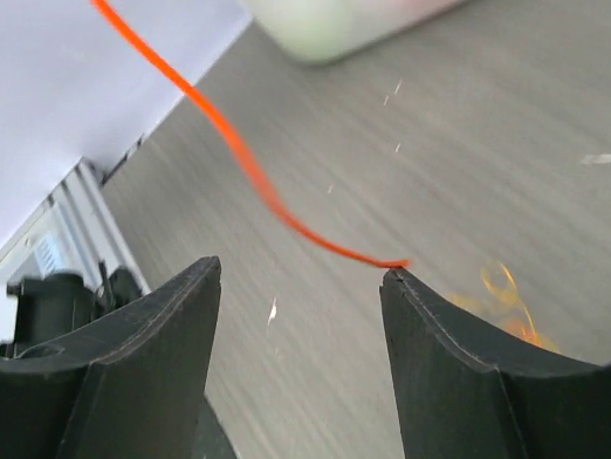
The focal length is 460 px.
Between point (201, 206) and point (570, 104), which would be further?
point (201, 206)

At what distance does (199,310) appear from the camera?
4.86 inches

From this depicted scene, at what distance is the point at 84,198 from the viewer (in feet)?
2.025

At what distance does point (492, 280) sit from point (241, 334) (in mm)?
226

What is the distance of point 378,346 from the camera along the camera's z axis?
1.204 ft

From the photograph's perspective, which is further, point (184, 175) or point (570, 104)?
point (184, 175)

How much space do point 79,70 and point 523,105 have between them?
0.518m

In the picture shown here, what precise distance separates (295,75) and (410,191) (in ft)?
0.671

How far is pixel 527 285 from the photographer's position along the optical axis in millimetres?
330

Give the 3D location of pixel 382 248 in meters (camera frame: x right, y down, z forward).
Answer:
(0.065, 0.016, 0.392)

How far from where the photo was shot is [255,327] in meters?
0.427

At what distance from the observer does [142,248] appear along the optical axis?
532 mm

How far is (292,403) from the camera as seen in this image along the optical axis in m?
0.386

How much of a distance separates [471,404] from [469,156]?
34.3 centimetres

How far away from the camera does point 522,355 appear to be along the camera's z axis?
0.075 meters

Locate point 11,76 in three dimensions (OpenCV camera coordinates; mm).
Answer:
(-350, -182, 536)

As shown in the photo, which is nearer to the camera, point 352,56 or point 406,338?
point 406,338

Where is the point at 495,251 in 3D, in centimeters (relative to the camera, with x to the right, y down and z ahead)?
(14.5, 1.6, 34.8)

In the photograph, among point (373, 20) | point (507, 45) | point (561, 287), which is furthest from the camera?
point (373, 20)

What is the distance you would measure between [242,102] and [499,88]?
282mm

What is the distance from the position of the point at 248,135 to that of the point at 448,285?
277mm

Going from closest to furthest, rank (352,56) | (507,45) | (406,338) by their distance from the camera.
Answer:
(406,338), (507,45), (352,56)

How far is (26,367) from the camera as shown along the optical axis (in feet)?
0.202
